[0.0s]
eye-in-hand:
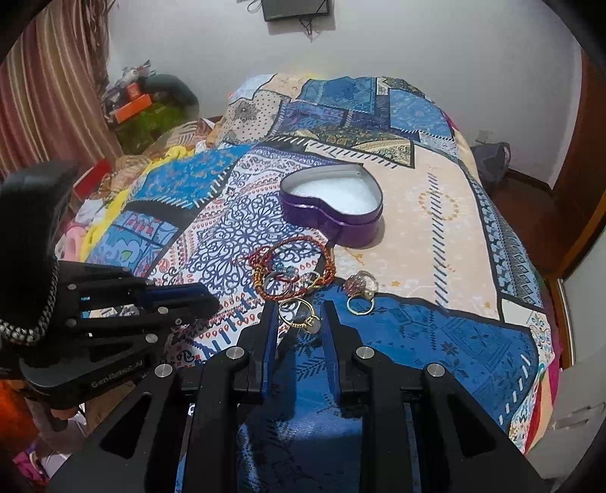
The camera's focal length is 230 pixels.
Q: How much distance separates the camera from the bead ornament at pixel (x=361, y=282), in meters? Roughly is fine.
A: 0.17
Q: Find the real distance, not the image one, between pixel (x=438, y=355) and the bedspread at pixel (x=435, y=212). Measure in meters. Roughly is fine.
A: 0.17
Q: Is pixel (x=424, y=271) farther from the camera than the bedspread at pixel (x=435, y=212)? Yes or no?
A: No.
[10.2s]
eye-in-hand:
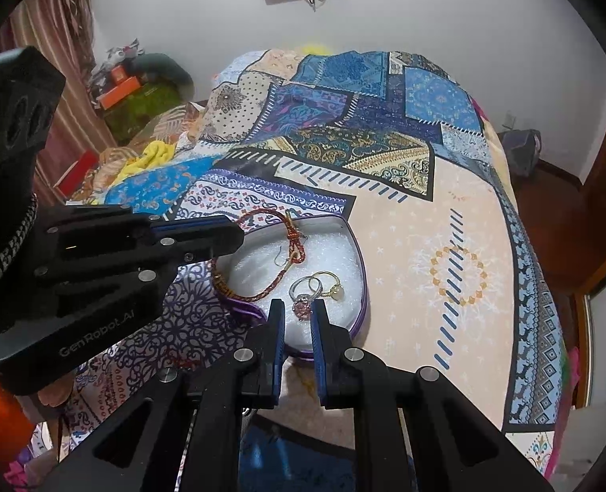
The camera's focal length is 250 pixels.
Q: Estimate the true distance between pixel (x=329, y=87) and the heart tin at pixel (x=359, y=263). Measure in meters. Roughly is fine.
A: 0.56
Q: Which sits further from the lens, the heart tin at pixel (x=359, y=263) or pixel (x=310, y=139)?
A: pixel (x=310, y=139)
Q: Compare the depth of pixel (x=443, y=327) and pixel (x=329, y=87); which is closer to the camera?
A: pixel (x=443, y=327)
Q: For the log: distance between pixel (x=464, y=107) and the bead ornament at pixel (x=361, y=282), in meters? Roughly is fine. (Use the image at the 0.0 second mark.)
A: 1.65
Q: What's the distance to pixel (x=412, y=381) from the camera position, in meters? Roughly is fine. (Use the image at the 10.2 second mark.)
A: 0.07
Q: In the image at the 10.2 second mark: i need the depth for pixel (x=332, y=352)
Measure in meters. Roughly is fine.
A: 0.08
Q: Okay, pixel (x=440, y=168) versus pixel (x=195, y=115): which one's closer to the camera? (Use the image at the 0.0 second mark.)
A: pixel (x=440, y=168)
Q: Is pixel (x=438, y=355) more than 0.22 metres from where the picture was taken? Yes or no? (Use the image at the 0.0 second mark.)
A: No.
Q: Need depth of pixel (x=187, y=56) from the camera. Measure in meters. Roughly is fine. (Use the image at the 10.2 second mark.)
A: 1.16
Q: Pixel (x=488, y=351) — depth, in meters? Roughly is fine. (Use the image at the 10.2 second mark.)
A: 0.13
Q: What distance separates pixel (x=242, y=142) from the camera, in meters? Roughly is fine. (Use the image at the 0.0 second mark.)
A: 0.58
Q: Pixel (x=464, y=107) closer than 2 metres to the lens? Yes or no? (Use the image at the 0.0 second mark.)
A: Yes.
